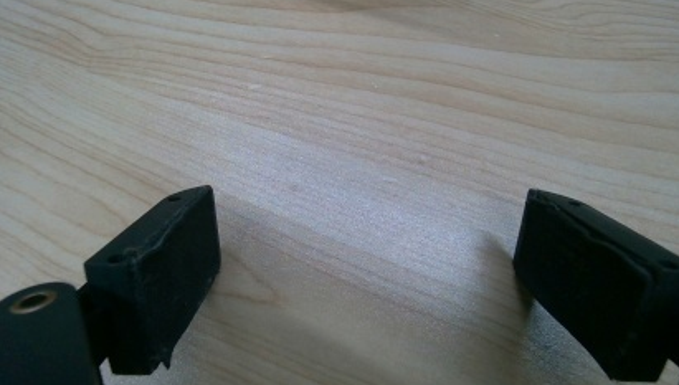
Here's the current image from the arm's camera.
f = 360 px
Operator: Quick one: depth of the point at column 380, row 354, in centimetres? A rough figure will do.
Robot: 9 cm
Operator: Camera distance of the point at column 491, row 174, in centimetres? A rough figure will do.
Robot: 11 cm
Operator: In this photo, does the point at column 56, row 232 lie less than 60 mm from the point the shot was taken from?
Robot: no
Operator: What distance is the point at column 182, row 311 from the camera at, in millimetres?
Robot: 71 mm
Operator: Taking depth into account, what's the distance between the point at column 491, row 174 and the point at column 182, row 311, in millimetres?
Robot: 94 mm
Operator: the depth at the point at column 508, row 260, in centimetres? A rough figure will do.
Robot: 10 cm
